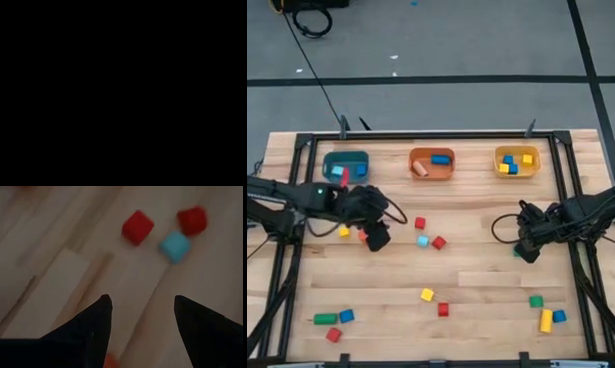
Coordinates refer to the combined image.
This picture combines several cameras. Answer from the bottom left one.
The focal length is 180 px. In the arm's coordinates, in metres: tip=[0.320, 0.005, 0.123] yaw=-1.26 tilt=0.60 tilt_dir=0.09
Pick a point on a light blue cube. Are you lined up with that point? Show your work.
Light blue cube: pixel (174, 246)
Going straight down, the gripper lands at: (122, 311)
Error right in the image ≈ 0.066 m
Error up in the image ≈ 0.086 m
Image right, in the arm's axes = (cos(yaw), sin(yaw)) = (cos(-1.26), sin(-1.26)) = (0.306, -0.952)
Image up, in the arm's axes = (-sin(yaw), cos(yaw)) = (0.952, 0.306)
Move = error right × image right + error up × image up = 0.066 × (0.306, -0.952) + 0.086 × (0.952, 0.306) = (0.102, -0.037) m
Goal = tip + move = (0.320, 0.005) + (0.102, -0.037) = (0.422, -0.032) m
Distance to move = √(0.102² + (-0.037)²) = 0.109 m
Lined up (within 0.02 m)? 0.109 ≥ 0.02, so no
